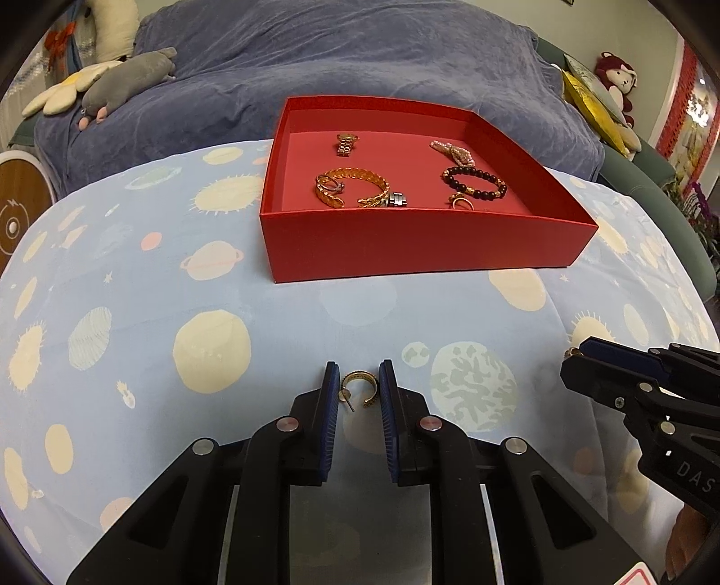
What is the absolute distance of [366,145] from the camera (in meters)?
0.27

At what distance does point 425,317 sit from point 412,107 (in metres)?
0.28

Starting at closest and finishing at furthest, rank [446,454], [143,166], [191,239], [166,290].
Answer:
[446,454], [166,290], [191,239], [143,166]

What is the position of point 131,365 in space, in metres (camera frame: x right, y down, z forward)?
(-0.128, 0.035, 0.113)

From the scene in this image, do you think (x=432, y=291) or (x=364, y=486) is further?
(x=432, y=291)

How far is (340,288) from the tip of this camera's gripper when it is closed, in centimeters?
5.2

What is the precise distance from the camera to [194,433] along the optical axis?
0.334ft

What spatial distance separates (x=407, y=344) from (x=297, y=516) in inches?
3.89

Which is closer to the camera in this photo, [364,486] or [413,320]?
[364,486]

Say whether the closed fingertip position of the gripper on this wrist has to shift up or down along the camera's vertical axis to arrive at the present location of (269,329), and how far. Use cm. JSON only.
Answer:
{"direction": "up", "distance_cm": 2.1}

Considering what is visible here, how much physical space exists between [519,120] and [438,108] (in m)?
0.67

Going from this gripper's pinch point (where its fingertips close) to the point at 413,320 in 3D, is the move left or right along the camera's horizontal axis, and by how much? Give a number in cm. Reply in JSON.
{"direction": "right", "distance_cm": 2.8}

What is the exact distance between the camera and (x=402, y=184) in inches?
9.11

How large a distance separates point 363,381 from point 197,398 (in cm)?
8.1

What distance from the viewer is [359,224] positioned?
0.426 feet

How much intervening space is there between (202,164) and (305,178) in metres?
0.13

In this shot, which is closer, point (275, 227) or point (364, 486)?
point (364, 486)

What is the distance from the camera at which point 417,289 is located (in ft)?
0.54

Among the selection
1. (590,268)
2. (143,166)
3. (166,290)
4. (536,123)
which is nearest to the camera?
(166,290)

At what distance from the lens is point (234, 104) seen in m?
0.54

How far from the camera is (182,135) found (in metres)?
0.55

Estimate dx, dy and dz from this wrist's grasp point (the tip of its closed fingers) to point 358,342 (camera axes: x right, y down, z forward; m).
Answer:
(-0.001, -0.015, 0.009)

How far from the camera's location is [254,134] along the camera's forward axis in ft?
1.99

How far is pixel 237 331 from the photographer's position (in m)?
0.14

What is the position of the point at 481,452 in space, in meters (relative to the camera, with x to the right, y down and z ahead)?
(0.036, 0.045, 0.070)

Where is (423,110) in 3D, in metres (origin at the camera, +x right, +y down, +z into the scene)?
(0.077, -0.239, 0.282)

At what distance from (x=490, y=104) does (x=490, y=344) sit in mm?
882
